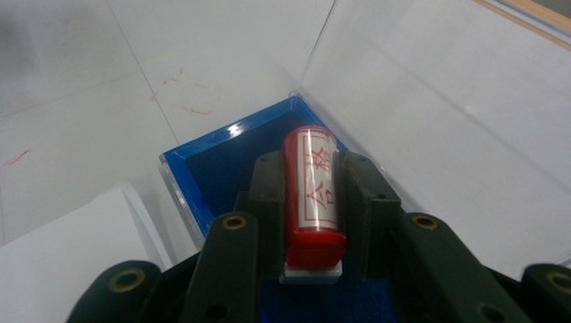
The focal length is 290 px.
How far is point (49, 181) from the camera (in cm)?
15.9
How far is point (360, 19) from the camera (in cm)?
25.3
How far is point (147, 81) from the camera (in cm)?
20.4
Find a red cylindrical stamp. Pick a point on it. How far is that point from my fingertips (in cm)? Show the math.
Where the fingertips would meet: pixel (307, 183), depth ~ 11.2 cm
Red cylindrical stamp: pixel (315, 241), depth ~ 8.2 cm
Forward = object depth - fingertip depth = 8.2 - 11.2 = -3.0 cm
Right of the fingertips ~ 0.0 cm
Down from the fingertips ~ 1.4 cm
Straight-line distance = sqrt(forward**2 + right**2 + down**2) = sqrt((-3.0)**2 + 0.0**2 + 1.4**2) = 3.3 cm
